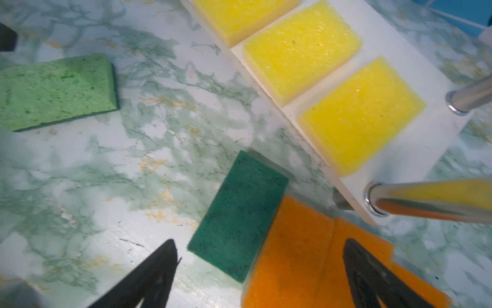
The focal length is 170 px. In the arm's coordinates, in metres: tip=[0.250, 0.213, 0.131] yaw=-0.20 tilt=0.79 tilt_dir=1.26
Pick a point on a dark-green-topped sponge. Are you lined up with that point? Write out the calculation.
Dark-green-topped sponge: at (226, 242)
Going straight down, the gripper lands at: (247, 228)
Error right in the image ~ -0.023 m
Error up in the image ~ -0.012 m
Image right, in the arm's axes = (cos(yaw), sin(yaw)) = (cos(-0.20), sin(-0.20)) = (0.980, -0.199)
Image up, in the arm's axes = (-sin(yaw), cos(yaw)) = (0.199, 0.980)
Move = error right * image right + error up * image up = -0.023 * (0.980, -0.199) + (-0.012) * (0.199, 0.980) = (-0.025, -0.007) m
Target = tip + move = (0.250, 0.213) + (-0.025, -0.007) = (0.225, 0.206) m
Distance to move = sqrt((-0.025)**2 + (-0.007)**2) = 0.026 m
Lined up (within 0.02 m)? 0.026 >= 0.02, so no
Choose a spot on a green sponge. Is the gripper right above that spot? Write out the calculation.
Green sponge: at (60, 90)
Going straight down, the gripper lands at: (247, 228)
Error right in the image ~ -0.229 m
Error up in the image ~ 0.148 m
Image right, in the arm's axes = (cos(yaw), sin(yaw)) = (cos(-0.20), sin(-0.20)) = (0.980, -0.199)
Image up, in the arm's axes = (-sin(yaw), cos(yaw)) = (0.199, 0.980)
Move = error right * image right + error up * image up = -0.229 * (0.980, -0.199) + 0.148 * (0.199, 0.980) = (-0.195, 0.191) m
Target = tip + move = (0.250, 0.213) + (-0.195, 0.191) = (0.055, 0.404) m
Distance to move = sqrt((-0.195)**2 + 0.191**2) = 0.273 m
Lined up (within 0.02 m)? 0.273 >= 0.02, so no
